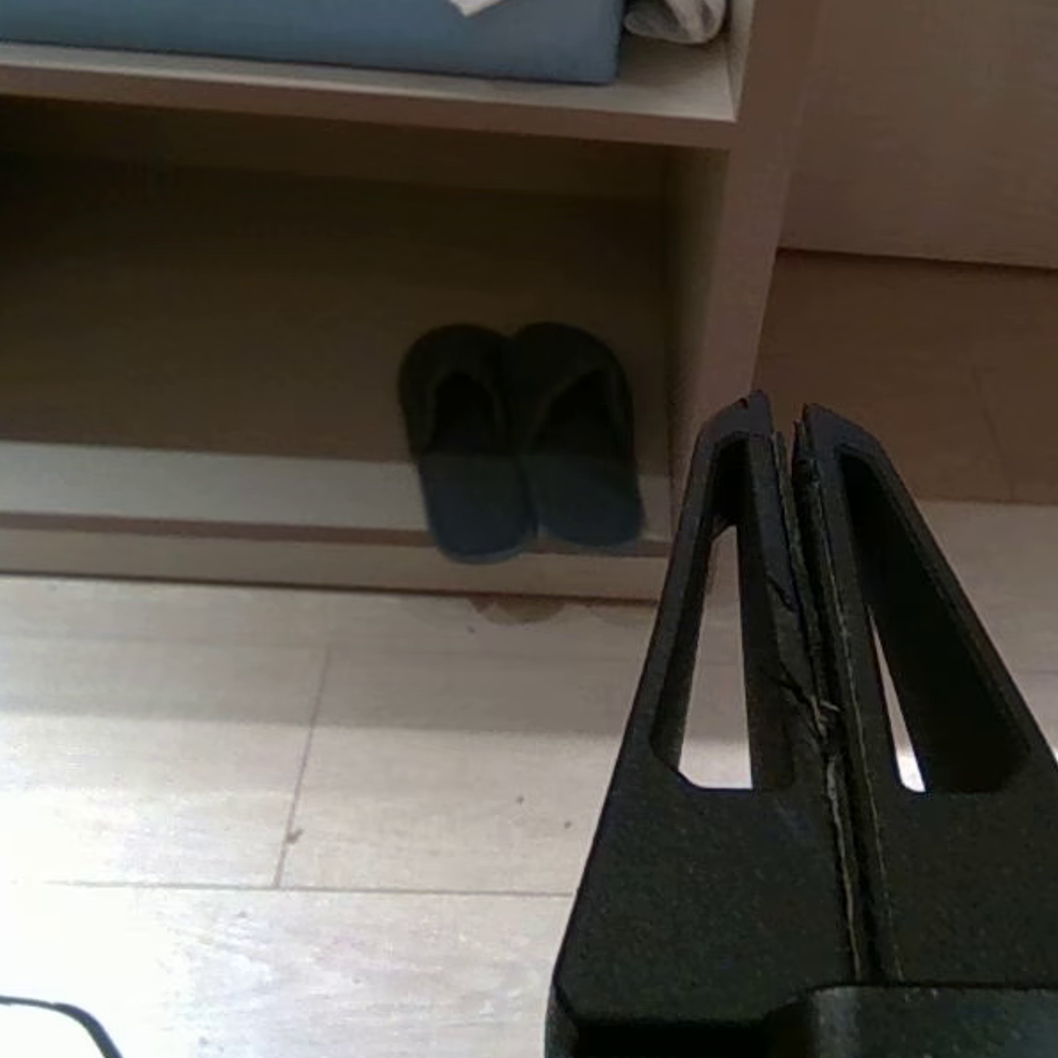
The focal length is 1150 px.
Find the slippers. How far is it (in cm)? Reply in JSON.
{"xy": [533, 441], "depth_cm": 91.2}
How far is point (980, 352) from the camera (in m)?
1.23
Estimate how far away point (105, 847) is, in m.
0.75
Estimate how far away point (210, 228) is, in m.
1.11
